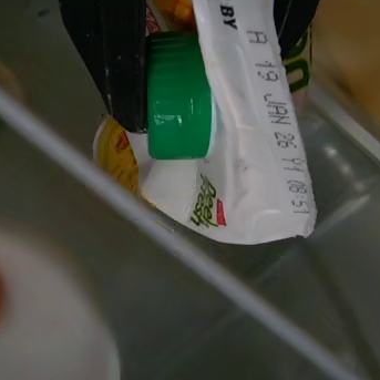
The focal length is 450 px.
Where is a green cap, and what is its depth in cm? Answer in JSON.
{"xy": [177, 113], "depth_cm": 8.4}
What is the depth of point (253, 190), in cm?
8.5
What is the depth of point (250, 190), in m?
0.085
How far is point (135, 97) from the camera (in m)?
0.086
